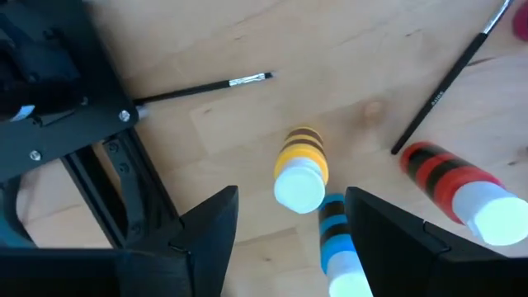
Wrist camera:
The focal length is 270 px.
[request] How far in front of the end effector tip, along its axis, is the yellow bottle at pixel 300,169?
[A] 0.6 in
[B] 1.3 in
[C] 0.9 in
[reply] B
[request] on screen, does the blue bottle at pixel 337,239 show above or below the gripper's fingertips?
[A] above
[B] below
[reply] B
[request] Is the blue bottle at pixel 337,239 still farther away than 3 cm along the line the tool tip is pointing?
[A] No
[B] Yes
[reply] B
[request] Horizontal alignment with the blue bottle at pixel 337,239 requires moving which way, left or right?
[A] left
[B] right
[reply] B
